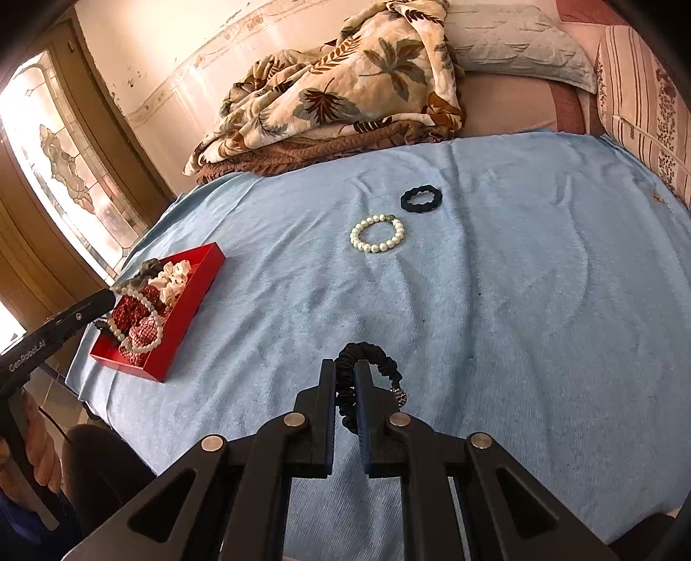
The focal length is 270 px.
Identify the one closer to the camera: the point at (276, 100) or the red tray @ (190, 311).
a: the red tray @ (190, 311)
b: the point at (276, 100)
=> a
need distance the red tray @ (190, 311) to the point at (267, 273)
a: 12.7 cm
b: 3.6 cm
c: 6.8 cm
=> a
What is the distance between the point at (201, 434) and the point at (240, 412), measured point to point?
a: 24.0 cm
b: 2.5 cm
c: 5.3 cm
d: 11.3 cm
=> c
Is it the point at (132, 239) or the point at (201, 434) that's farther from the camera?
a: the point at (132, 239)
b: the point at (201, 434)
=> a
